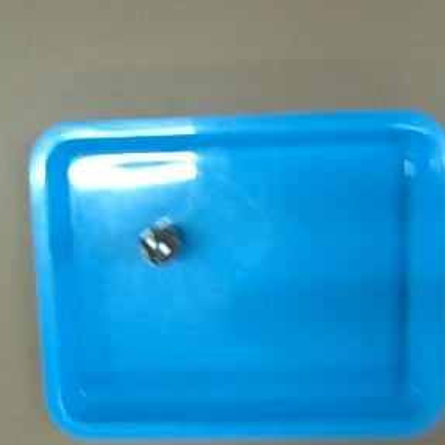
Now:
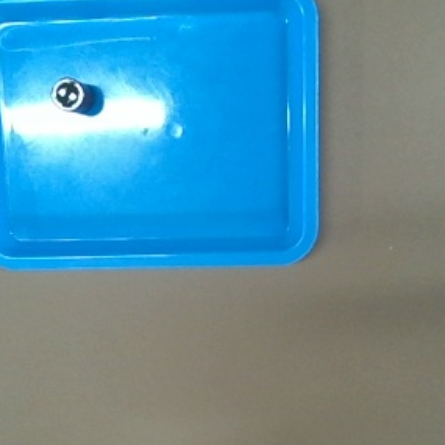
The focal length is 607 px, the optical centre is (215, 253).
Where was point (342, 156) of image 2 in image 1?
out of view
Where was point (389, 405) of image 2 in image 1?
out of view
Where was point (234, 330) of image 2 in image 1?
out of view
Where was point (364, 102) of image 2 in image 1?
out of view
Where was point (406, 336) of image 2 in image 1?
out of view
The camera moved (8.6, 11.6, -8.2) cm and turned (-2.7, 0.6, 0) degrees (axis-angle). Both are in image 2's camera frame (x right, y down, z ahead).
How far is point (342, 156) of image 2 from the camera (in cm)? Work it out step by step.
In image 1: out of view, so can't triangulate
Estimated depth: about 59.7 cm
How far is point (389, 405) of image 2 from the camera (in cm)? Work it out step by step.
In image 1: out of view, so can't triangulate
Estimated depth: about 63.8 cm
